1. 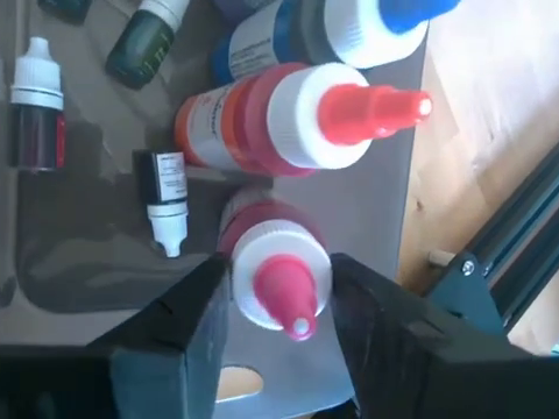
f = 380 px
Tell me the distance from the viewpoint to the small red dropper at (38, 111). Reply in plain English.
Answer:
Estimated at 12.9 cm.
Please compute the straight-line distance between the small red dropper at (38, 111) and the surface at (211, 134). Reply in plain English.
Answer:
roughly 6.4 cm
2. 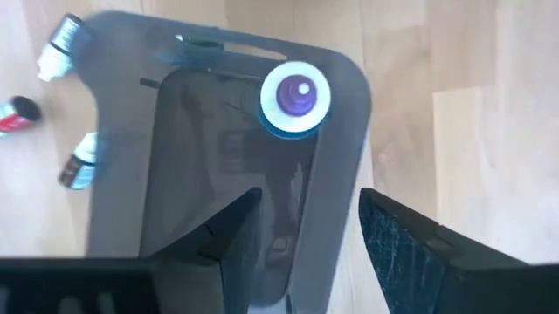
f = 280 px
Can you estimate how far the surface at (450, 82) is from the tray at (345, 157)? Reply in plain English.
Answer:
Roughly 9.1 cm in a straight line.
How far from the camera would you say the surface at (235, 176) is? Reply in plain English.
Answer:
I'd estimate 21.2 cm.
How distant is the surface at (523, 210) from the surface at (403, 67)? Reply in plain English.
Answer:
I'd say 14.3 cm.
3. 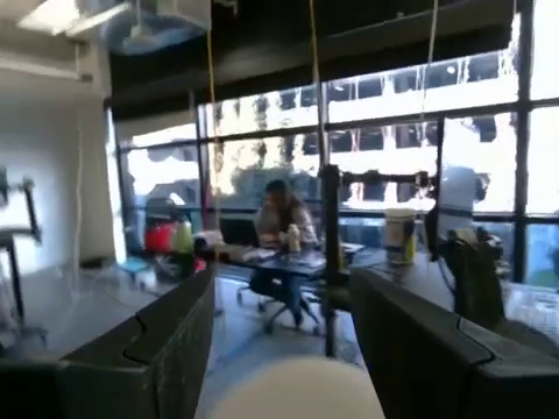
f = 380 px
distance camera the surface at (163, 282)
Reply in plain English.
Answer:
The camera is 417.3 cm from the surface at (163, 282).
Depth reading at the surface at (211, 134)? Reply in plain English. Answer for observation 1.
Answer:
13.3 cm.
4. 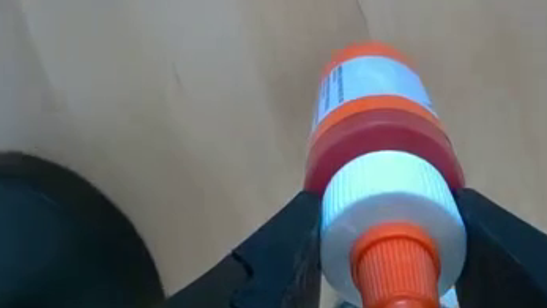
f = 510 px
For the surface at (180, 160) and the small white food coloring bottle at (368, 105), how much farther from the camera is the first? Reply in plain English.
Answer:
The surface at (180, 160) is 12.3 cm farther back.
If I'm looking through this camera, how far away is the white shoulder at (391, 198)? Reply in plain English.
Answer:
It's 8.7 cm away.
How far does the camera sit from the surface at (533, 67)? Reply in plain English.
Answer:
The camera is 19.1 cm from the surface at (533, 67).
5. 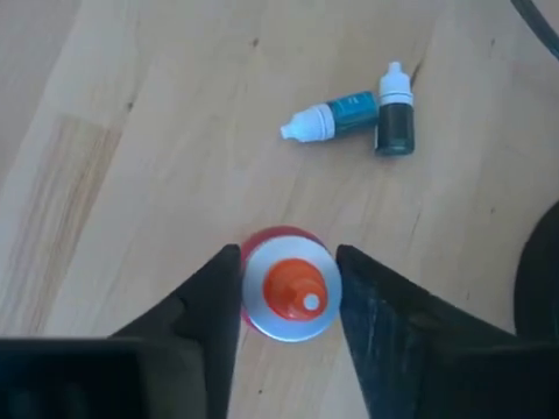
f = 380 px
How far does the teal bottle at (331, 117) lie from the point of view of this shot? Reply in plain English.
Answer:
Depth: 18.7 cm.
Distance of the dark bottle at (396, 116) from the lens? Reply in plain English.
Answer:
Roughly 19.1 cm from the viewpoint.
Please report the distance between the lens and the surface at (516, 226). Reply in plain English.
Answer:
Maybe 21.0 cm.
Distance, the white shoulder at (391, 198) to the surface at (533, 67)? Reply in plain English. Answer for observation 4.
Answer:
Roughly 14.0 cm.
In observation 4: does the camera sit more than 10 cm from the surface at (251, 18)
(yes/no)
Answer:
Yes.
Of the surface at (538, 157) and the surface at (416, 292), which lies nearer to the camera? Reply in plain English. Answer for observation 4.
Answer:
It's the surface at (416, 292).
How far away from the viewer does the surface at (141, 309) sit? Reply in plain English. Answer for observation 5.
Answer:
It's roughly 18.1 cm from the lens.
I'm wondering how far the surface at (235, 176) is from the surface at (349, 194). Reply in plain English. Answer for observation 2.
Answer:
Approximately 8.6 cm.
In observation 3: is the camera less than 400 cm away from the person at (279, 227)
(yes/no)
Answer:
Yes.
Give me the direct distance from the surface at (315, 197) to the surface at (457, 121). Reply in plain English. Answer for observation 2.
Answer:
Around 11.7 cm, point to point.
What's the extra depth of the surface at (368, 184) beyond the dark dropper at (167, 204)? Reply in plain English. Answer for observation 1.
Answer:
I'd say 8.1 cm.
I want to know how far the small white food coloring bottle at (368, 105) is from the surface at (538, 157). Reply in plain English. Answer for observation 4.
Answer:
Approximately 12.5 cm.
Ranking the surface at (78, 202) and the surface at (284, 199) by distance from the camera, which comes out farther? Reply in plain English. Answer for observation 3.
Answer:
The surface at (78, 202) is further away.
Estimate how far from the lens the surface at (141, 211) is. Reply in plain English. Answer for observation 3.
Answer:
I'd say 460.4 cm.
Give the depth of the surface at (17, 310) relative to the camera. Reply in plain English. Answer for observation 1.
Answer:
Estimated at 15.2 cm.
